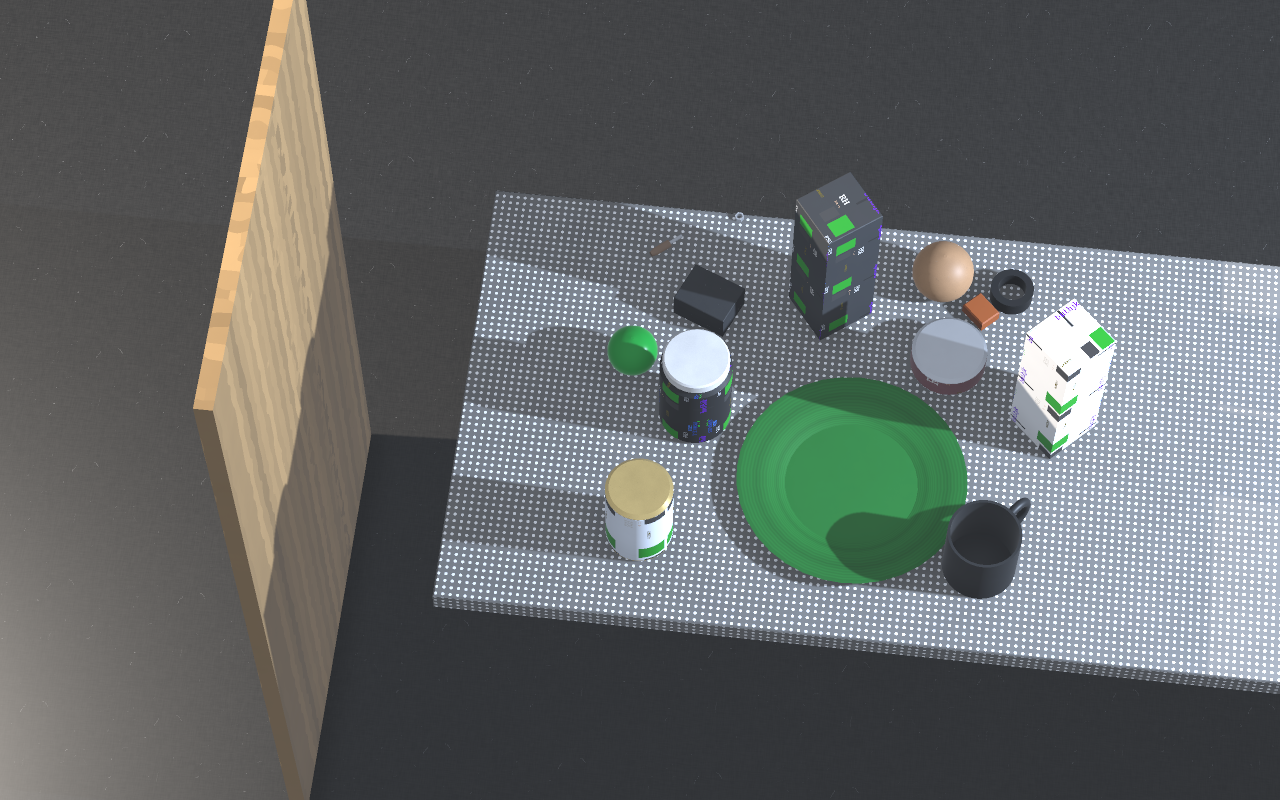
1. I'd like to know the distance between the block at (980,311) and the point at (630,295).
0.40 meters
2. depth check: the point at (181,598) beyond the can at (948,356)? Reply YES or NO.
YES
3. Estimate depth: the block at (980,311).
3.89 meters
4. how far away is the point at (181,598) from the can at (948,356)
1.18 meters
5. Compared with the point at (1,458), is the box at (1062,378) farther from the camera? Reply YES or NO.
NO
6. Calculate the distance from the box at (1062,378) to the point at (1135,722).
0.88 meters
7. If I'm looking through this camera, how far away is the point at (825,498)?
3.79 meters
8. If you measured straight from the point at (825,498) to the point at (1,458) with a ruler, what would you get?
1.32 meters
